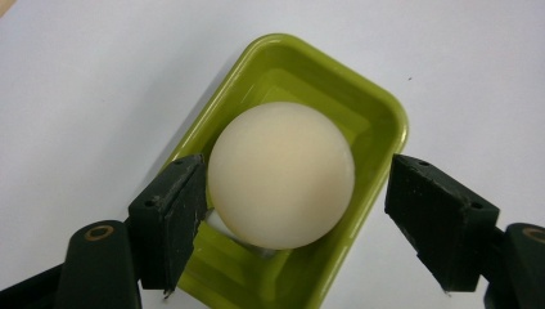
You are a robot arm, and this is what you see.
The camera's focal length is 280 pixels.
Width-wise, the round cream soap comes in at 0.066 m.
